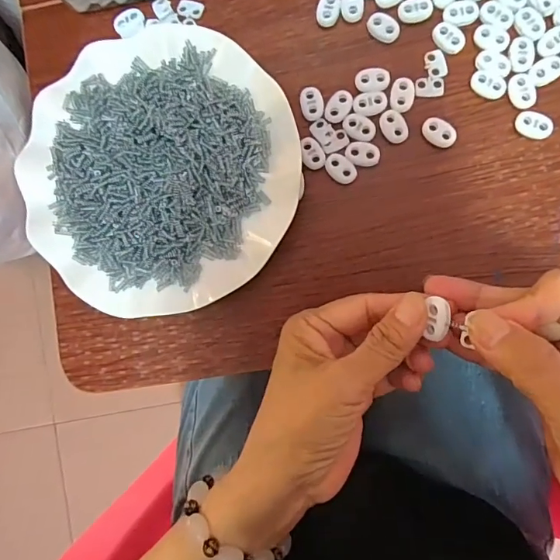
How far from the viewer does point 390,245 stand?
0.973 ft

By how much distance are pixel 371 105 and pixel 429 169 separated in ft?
0.189

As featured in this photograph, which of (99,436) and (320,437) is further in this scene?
(99,436)

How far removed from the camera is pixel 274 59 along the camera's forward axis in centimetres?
30.9

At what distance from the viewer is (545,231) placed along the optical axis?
284 millimetres

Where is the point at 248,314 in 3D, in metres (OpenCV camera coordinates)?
(-0.021, 0.023, 0.304)

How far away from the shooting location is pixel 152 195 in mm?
298

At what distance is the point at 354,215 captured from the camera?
0.299 metres

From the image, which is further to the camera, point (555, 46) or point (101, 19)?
point (101, 19)

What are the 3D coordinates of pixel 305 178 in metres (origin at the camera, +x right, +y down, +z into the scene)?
(0.017, -0.069, 0.300)

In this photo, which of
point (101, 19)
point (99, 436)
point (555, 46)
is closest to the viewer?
point (555, 46)

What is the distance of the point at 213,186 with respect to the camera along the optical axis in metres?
0.293

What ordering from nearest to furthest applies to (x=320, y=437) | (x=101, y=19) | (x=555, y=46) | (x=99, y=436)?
(x=320, y=437) < (x=555, y=46) < (x=101, y=19) < (x=99, y=436)

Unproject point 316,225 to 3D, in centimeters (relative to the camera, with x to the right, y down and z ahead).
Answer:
(2.5, -3.7, 30.2)

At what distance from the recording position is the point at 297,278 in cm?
30.3

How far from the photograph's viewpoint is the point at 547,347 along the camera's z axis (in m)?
0.187

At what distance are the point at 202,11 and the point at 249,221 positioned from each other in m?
0.159

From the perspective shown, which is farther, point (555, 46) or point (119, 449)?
point (119, 449)

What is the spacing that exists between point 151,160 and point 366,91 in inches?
5.97

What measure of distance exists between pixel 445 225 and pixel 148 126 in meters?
0.208

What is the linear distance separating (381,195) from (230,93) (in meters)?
0.120

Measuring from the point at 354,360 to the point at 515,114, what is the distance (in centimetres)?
20.1

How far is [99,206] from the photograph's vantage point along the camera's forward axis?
11.74 inches
